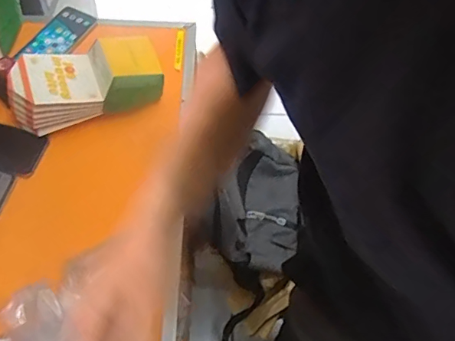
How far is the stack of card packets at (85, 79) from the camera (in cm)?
77.7
